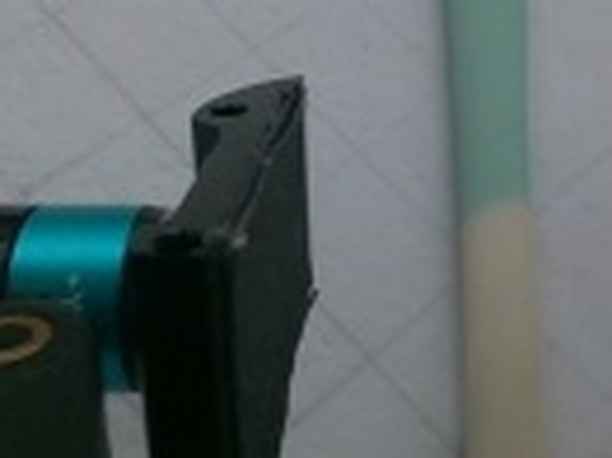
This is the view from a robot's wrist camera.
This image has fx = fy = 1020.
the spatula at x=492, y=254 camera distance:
0.14 m
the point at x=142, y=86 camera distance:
0.15 m
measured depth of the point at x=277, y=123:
0.09 m
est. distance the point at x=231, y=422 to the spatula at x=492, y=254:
0.07 m
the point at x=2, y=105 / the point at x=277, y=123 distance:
0.07 m
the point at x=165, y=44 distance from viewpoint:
0.16 m
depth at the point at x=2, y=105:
0.15 m
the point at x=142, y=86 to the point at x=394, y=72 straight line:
0.04 m
